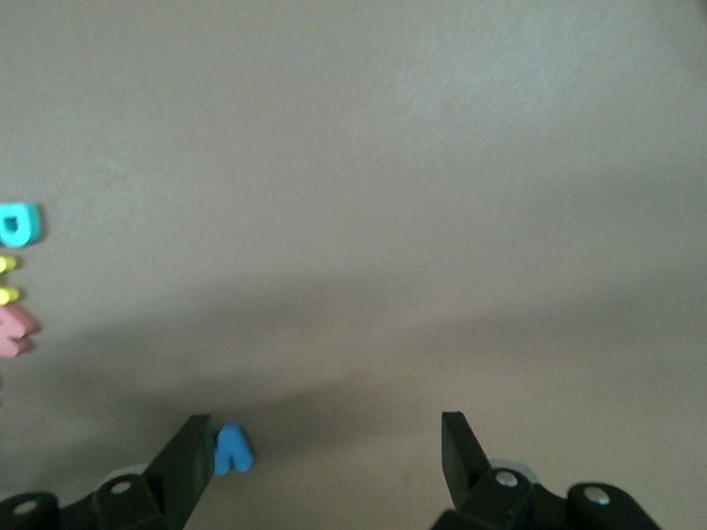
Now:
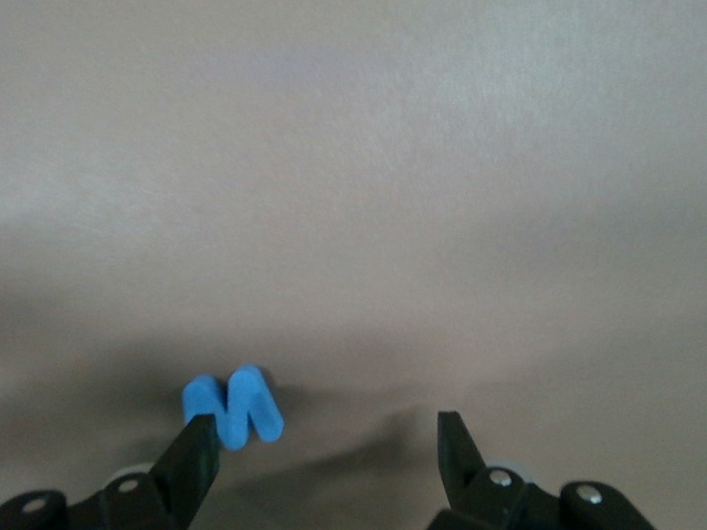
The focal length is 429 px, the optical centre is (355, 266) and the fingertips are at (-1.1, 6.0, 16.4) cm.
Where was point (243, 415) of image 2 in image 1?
[227, 456]
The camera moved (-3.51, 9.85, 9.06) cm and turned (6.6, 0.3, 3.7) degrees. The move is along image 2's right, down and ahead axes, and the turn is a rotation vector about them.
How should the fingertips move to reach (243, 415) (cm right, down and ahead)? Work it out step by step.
In image 1: (227, 456)
Lens distortion: small
Without the rotation = (227, 456) rotated by (-6.6, -0.3, -3.7) degrees = (231, 528)
Shift in y = 528 - 415 = 113 px
Pixels from centre = 528 - 266 = 262 px
Depth = (focal length * move down - pixels from centre * move ahead) / shift = (429 * 9.85 - 262 * 9.06) / 113 = (4225.65 - 2373.72) / 113 = 1851.93 / 113 = 16.4 cm
Right of the camera = (x - centre x) * depth / focal length = (243 - 355) * 16.4 / 429 = -4.3 cm
Down from the camera = (y - centre y) * depth / focal length = (415 - 266) * 16.4 / 429 = 5.7 cm
From the fingertips = (right, down, depth) - fingertips = (-4.3, 5.7, 16.4) - (-1.1, 6.0, 16.4) = (-3.2, -0.3, 0.0) cm
Would closing now pinch that exact spot? maybe
